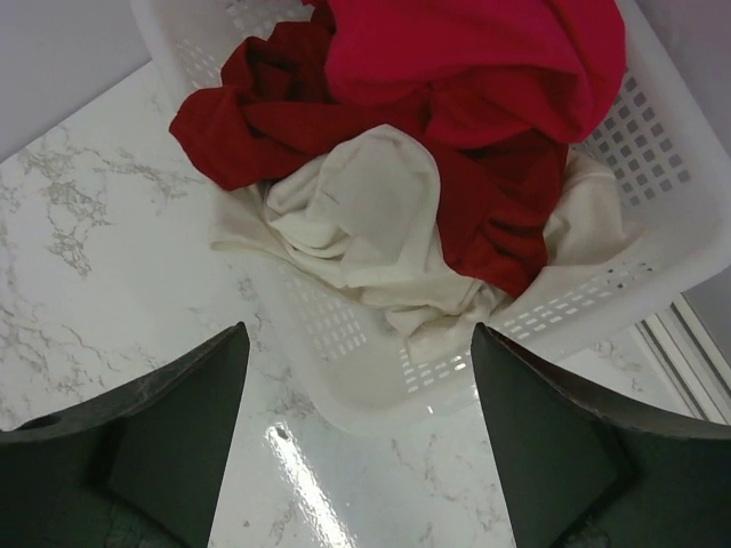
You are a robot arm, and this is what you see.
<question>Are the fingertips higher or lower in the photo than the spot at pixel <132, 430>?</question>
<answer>higher</answer>
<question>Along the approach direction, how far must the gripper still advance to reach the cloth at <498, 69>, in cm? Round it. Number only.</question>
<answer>17</answer>
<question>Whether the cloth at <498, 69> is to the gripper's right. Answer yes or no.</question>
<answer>yes</answer>
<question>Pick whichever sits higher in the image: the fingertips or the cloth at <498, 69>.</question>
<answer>the cloth at <498, 69></answer>
